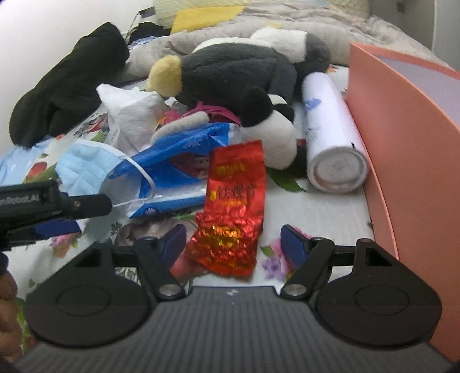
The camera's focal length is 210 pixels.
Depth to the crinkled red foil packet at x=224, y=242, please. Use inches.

5.9 inches

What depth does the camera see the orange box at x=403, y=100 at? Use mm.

106 millimeters

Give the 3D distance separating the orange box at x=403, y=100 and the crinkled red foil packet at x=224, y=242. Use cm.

16.6 centimeters

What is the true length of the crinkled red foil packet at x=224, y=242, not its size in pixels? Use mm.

104 millimeters

